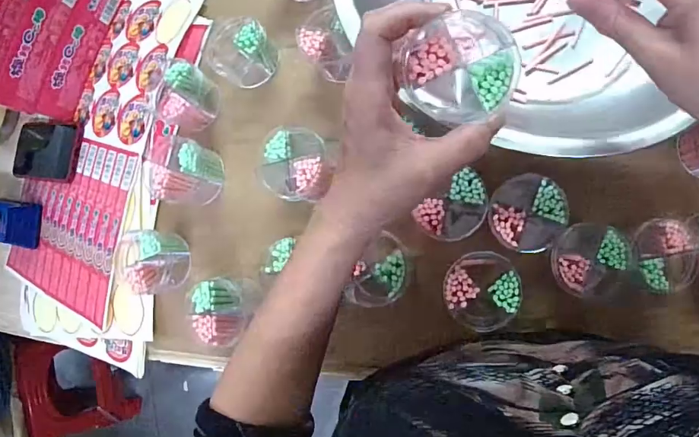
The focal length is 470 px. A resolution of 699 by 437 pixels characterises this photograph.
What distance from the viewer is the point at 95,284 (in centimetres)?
52.7

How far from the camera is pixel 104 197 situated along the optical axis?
541 mm

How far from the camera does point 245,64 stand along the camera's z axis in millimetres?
479

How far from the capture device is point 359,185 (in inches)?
10.34

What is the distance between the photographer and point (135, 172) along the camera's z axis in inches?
20.41

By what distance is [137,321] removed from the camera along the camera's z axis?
51.4 centimetres

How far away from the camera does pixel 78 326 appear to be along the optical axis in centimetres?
54.9
